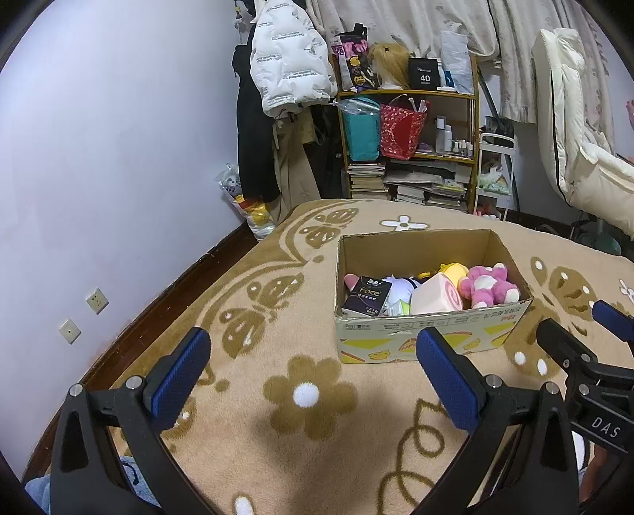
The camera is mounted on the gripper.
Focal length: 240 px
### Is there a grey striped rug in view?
no

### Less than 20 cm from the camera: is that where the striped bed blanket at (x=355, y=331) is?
I can't spot any striped bed blanket.

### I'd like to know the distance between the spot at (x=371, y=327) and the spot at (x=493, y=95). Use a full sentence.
The estimated distance from the spot at (x=493, y=95) to the spot at (x=371, y=327) is 143.8 cm.

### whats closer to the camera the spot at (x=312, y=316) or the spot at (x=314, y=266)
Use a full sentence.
Measured from the camera, the closer of the spot at (x=312, y=316) and the spot at (x=314, y=266) is the spot at (x=312, y=316).

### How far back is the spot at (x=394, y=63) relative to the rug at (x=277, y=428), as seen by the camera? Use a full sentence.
How much farther the spot at (x=394, y=63) is than the rug at (x=277, y=428) from the camera: 58.0 cm.

